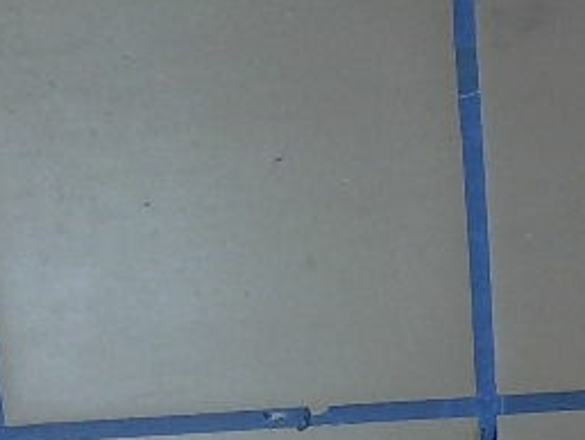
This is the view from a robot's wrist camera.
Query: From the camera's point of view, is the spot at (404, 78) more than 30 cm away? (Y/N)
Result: Y.
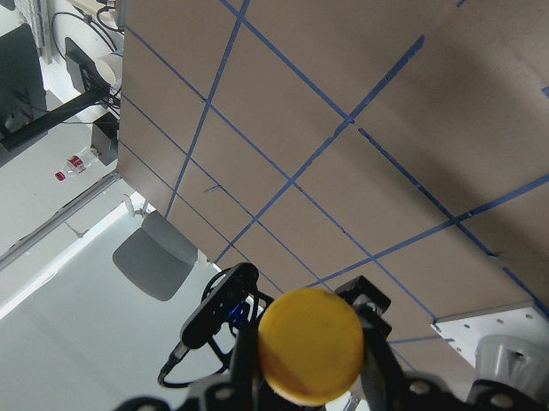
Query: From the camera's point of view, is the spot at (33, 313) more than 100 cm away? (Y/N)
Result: Y.
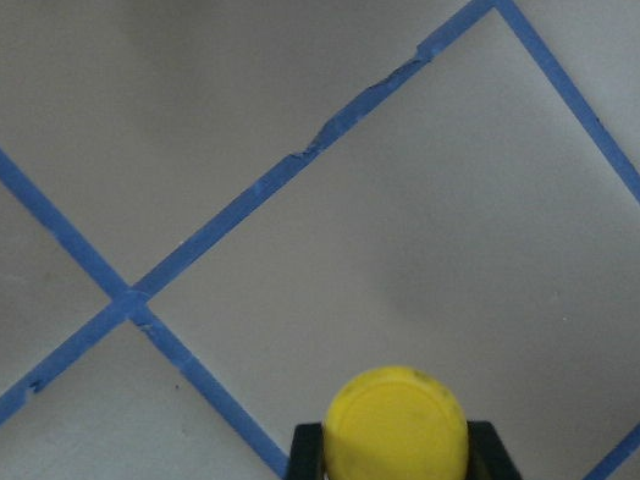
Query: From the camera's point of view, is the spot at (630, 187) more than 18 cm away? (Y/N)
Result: Y.
